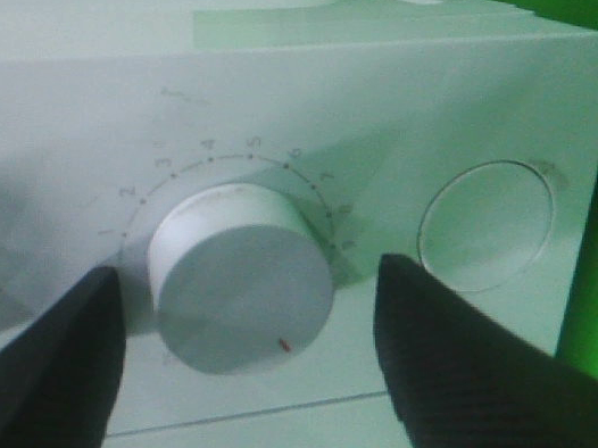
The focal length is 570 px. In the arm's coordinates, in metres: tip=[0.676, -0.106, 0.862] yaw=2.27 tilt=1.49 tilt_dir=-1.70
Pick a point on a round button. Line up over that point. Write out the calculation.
Round button: pixel (488, 225)
Where the gripper would land: (235, 303)
Gap right in the picture: about 0.003 m
Gap up in the picture: about 0.020 m
Picture right, in the arm's axes = (cos(yaw), sin(yaw)) = (cos(2.27), sin(2.27)) = (-0.644, 0.765)
Picture up, in the arm's axes = (-sin(yaw), cos(yaw)) = (-0.765, -0.644)
Move = gap right * picture right + gap up * picture up = 0.003 * (-0.644, 0.765) + 0.020 * (-0.765, -0.644) = (-0.017, -0.011) m
New position = tip + move = (0.676, -0.106) + (-0.017, -0.011) = (0.659, -0.117) m
Length of the move = sqrt((-0.017)^2 + (-0.011)^2) = 0.02025 m
Already lined up (within 0.02 m)? 0.02025 >= 0.02, so no
